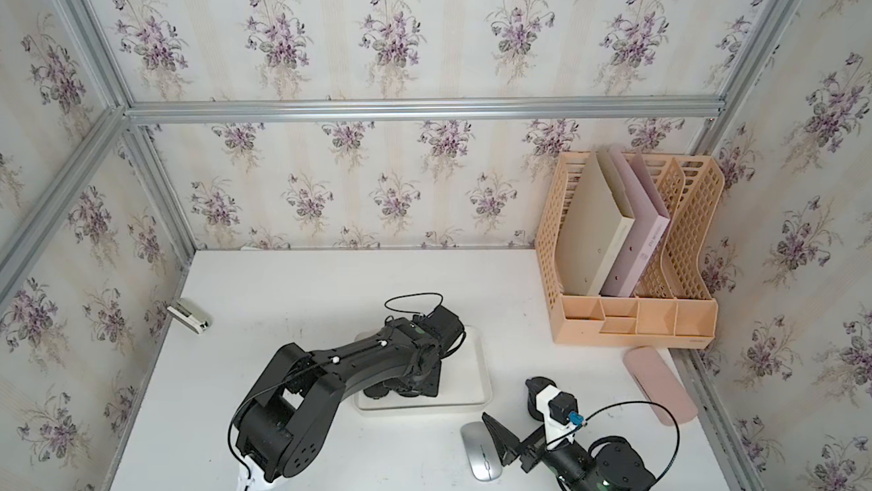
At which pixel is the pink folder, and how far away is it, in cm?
(649, 226), 88.2 cm
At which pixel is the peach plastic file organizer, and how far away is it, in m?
(672, 303), 1.015 m
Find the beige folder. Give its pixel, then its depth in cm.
(593, 225), 101.8 cm
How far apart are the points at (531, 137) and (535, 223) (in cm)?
23.1
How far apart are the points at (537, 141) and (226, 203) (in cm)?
74.3
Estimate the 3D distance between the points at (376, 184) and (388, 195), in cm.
4.1
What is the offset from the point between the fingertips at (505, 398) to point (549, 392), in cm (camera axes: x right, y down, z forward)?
3.8, -2.9, -10.3
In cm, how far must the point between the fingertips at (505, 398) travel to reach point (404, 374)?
18.1
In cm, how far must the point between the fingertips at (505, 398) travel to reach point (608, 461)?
19.2
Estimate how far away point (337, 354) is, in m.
0.60
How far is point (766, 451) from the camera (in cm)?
90.0
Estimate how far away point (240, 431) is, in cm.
56.0
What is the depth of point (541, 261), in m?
1.20
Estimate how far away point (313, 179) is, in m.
1.13
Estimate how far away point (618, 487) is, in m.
0.58
